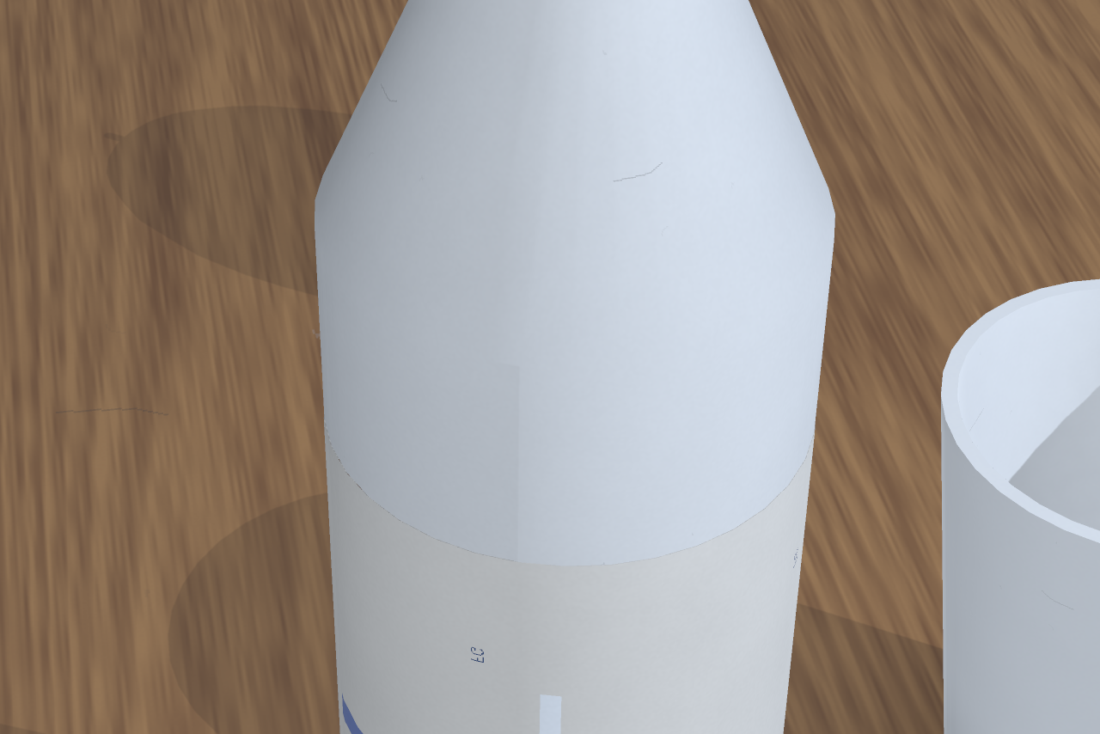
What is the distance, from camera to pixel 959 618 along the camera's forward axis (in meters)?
0.489

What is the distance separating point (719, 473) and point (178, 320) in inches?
12.42

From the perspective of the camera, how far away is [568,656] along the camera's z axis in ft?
1.242

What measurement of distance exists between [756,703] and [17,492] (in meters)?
0.253

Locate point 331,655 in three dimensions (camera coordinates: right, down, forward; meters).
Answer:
(-0.048, 0.063, 0.563)

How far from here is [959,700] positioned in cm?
50.3

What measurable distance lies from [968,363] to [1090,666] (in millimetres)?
61

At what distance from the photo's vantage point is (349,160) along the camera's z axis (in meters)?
0.362

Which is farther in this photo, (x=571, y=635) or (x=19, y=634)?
(x=19, y=634)

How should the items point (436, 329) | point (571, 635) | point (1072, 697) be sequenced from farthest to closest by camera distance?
point (1072, 697) > point (571, 635) > point (436, 329)

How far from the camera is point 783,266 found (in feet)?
1.164

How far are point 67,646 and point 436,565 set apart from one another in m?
0.212

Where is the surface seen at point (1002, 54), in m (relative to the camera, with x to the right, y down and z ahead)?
(0.134, -0.093, 0.762)

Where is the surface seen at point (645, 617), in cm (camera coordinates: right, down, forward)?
(1.4, 3.7, 37.6)

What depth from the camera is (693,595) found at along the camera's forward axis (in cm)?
37.7

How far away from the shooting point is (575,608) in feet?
1.223

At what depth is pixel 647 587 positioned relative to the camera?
37.2cm

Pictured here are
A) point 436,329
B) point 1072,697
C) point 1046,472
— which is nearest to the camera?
point 436,329

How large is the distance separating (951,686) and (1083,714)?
3.8 centimetres

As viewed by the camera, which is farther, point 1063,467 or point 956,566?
point 1063,467

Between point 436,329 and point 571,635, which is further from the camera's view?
point 571,635

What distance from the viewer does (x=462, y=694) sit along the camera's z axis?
1.275ft

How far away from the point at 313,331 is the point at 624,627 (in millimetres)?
289
